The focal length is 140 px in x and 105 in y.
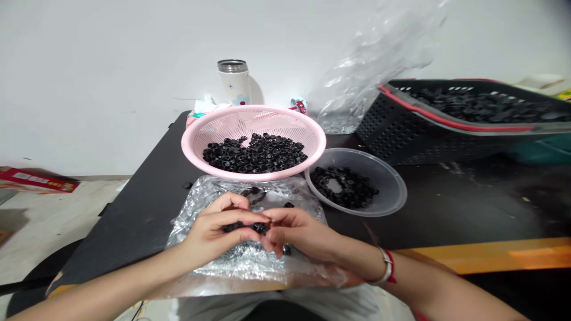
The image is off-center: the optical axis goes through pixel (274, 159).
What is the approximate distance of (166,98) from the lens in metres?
0.87

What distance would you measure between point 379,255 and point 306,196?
5.69 inches

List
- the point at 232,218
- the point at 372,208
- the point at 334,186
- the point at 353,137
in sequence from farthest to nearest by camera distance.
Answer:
the point at 353,137 > the point at 334,186 > the point at 372,208 > the point at 232,218

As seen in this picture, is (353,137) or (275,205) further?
(353,137)

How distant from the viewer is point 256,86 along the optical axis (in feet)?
1.43

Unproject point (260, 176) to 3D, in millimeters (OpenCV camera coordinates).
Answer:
(-22, 35, 218)

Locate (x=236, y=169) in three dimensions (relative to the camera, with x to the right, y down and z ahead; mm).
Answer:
(-77, 25, 278)

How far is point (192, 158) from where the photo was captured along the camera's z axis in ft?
0.79

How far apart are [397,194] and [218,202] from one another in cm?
28.7

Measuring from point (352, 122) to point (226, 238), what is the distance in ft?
1.67

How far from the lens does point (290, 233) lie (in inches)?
6.73

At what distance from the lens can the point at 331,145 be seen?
42.2 cm

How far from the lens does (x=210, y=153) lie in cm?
31.2

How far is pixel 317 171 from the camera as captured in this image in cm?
31.6

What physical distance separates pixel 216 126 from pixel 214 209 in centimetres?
31.9

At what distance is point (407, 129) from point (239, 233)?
0.39 m

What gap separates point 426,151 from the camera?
299 mm

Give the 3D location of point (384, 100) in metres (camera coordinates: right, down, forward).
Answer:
(0.259, -0.188, 0.333)

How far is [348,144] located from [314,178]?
0.703 feet

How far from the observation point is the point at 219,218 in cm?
16.4

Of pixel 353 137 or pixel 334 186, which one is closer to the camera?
pixel 334 186

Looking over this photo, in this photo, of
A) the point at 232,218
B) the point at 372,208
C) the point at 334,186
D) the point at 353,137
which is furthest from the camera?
the point at 353,137
